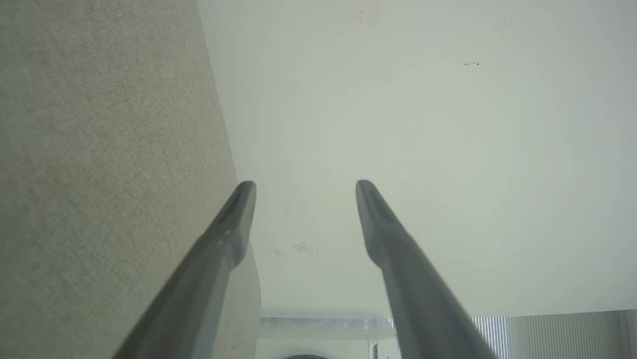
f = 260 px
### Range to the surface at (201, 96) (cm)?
30.1

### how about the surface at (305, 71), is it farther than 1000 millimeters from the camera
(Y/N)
N.

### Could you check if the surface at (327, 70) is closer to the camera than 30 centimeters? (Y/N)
N.

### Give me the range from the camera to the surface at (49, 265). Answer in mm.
128

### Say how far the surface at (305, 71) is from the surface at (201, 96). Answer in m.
0.312

